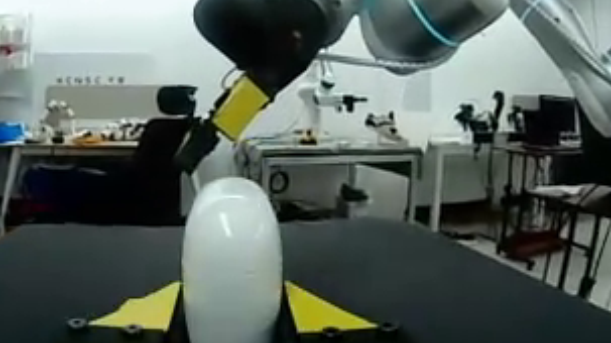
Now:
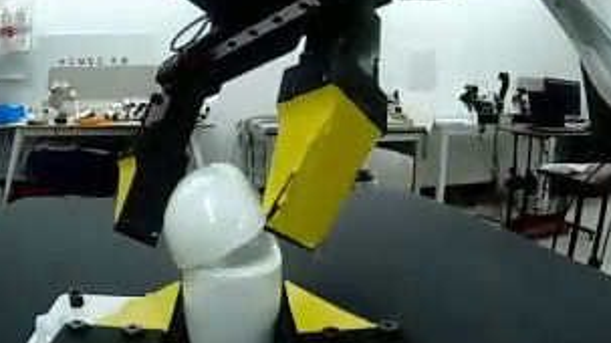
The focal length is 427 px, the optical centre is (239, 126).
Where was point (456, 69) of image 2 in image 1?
[451, 89]
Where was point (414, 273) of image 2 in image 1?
[404, 303]
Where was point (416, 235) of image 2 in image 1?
[408, 256]
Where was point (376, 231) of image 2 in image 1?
[368, 260]
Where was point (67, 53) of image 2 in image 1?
[64, 72]
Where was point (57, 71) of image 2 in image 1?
[54, 90]
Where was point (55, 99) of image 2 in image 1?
[52, 118]
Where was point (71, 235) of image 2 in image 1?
[74, 263]
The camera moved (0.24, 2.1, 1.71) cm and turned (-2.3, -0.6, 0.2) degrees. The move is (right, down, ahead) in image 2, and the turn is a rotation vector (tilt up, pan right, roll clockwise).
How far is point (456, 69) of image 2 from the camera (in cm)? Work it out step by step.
Same point in image 1: (451, 89)
Lens distortion: too large to triangulate
Estimated depth ≈ 324.8 cm
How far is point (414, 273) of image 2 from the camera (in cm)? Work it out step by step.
Same point in image 1: (404, 303)
Lens distortion: too large to triangulate
Estimated depth ≈ 37.3 cm
